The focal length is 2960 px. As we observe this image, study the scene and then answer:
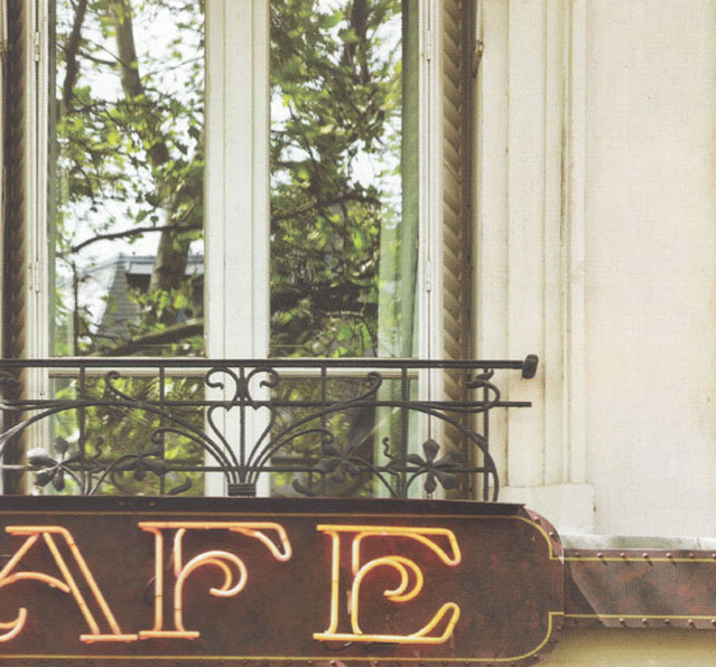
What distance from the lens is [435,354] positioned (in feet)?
36.0

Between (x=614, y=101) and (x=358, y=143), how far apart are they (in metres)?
1.09

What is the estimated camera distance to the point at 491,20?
36.3 ft

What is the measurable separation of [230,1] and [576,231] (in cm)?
173

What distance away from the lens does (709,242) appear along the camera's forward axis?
11.0 meters

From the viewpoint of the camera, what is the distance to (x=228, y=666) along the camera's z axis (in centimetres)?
994

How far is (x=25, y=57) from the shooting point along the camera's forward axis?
11320mm

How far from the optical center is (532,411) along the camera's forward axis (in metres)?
10.8

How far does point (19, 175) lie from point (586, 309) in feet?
7.36

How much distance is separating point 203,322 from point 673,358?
6.08 feet

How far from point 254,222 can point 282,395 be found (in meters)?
0.70

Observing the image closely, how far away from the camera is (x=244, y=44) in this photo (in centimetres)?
1153

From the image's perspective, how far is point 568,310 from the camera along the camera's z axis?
10.9 meters

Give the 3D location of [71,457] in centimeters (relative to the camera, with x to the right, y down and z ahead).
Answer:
(-104, 45, 1071)

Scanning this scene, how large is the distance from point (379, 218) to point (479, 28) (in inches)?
34.9

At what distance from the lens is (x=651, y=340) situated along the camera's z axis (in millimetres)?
10939

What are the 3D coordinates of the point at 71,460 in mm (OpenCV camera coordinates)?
(-1013, 449, 10455)

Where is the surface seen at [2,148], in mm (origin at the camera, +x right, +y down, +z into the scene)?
(-1347, -703, 11190)
